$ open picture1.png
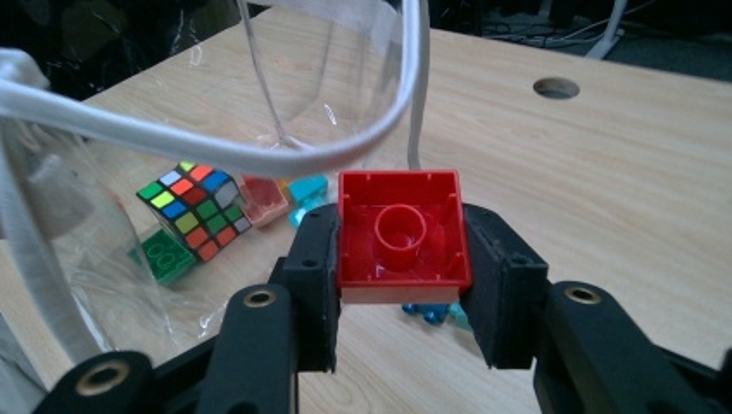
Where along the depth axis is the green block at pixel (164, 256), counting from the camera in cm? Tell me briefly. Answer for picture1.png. Approximately 28.6 centimeters.
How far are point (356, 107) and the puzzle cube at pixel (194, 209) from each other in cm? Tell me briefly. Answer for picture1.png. 23.4 centimeters
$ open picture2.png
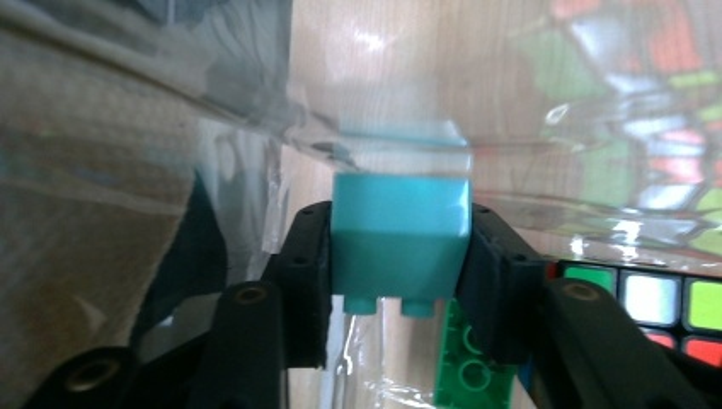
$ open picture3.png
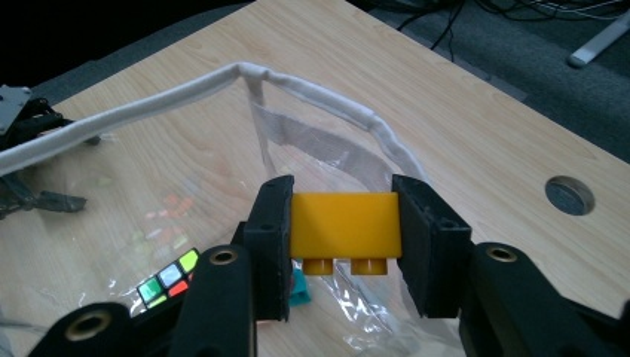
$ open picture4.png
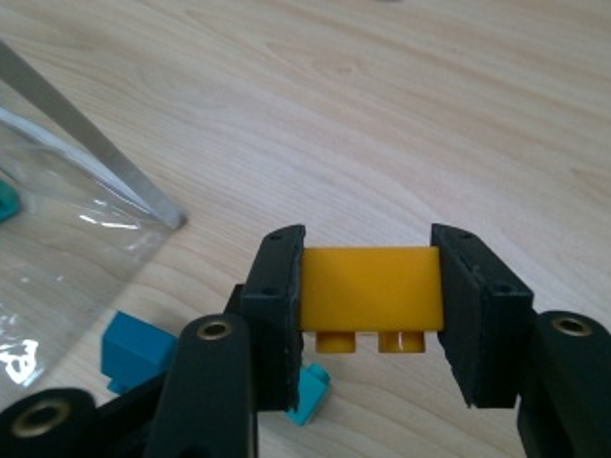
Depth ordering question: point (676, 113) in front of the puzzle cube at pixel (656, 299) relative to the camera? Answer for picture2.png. no
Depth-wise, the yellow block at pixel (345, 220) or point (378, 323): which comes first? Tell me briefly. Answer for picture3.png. The yellow block at pixel (345, 220).
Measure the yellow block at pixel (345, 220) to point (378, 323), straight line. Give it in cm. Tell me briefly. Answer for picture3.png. Somewhere around 23.3 centimeters.
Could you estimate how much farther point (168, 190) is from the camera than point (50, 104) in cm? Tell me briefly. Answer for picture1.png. Something like 19.2 centimeters.
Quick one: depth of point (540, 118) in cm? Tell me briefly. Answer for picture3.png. Maybe 40.2 centimeters.
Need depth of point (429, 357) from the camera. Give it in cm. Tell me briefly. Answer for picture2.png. Roughly 18.4 centimeters from the viewpoint.
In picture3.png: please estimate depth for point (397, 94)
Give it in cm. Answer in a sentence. Its depth is about 43.2 centimeters.
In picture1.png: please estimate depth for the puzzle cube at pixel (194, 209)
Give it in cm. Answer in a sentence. I'd estimate 27.6 centimeters.
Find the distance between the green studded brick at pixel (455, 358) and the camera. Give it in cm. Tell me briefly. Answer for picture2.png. 16.1 centimeters or so.
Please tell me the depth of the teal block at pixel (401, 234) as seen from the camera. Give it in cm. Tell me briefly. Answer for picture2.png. Looks like 9.0 centimeters.
